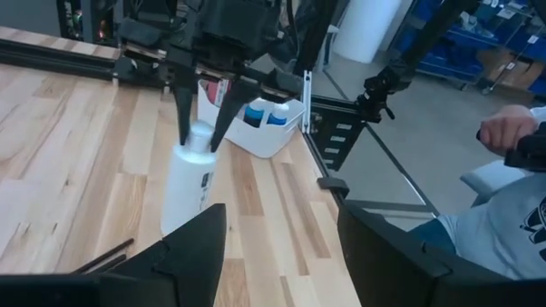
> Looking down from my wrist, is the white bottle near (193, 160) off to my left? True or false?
True
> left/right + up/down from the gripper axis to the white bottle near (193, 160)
Left by 0.08 m; down by 0.04 m
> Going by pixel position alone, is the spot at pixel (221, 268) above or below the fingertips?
Below
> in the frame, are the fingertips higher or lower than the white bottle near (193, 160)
Lower
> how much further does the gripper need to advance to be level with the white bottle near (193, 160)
0.19 m
